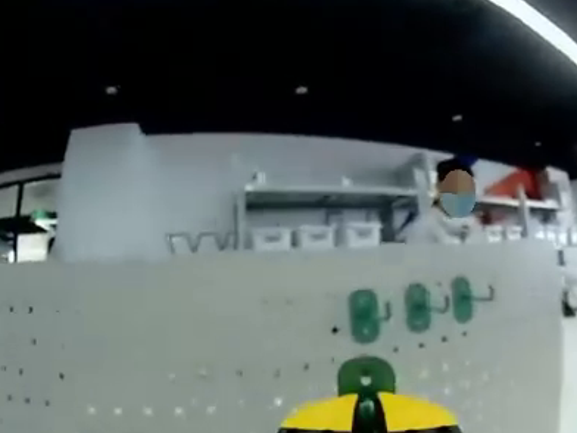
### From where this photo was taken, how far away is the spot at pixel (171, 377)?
about 0.20 metres

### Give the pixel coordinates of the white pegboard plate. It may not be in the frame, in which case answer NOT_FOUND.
(152, 373)

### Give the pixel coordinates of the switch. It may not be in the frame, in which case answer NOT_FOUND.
NOT_FOUND

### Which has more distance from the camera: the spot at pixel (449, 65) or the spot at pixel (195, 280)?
the spot at pixel (449, 65)

